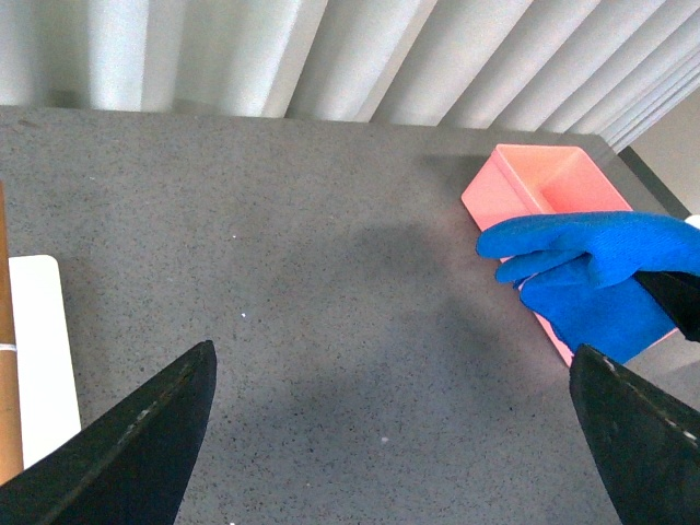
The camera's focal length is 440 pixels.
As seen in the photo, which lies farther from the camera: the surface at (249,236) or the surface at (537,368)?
The surface at (537,368)
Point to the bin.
(547,181)
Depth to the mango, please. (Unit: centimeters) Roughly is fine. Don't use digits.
Can't see any mango
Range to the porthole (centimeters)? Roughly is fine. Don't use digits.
Not in the image
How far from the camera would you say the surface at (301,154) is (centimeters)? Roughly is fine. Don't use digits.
Fifty-nine centimetres
